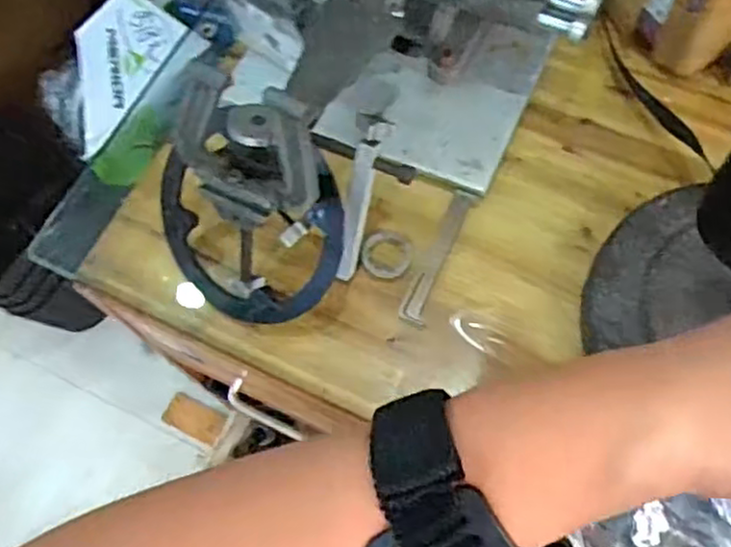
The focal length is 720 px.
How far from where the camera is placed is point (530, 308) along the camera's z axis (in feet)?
2.03

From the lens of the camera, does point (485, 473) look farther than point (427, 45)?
No

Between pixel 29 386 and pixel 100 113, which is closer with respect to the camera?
pixel 100 113

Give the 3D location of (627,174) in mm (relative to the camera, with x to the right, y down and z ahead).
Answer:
(248, -94, 678)

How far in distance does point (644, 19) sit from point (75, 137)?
0.97m

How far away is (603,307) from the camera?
583 millimetres

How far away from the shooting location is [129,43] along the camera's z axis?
1271 mm

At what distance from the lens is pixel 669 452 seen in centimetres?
17.8

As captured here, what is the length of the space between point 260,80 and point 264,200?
10.68 inches

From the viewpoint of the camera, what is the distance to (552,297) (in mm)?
621

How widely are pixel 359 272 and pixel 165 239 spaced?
0.18m

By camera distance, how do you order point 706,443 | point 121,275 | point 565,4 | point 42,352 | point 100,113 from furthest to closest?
point 42,352
point 100,113
point 121,275
point 565,4
point 706,443

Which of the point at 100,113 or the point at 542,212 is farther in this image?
the point at 100,113

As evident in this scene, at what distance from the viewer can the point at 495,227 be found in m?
0.65

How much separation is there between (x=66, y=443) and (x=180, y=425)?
26.7cm

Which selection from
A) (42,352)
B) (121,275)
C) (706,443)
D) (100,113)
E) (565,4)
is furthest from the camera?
(42,352)

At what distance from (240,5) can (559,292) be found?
0.40m

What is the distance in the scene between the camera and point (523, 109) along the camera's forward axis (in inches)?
27.39

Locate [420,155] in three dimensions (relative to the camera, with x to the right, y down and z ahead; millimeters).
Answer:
(51, -109, 664)

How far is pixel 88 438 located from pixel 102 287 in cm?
99.7

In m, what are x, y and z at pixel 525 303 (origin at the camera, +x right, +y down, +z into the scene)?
(0.138, 0.026, 0.621)

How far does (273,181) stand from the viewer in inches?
20.89

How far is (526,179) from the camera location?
675mm
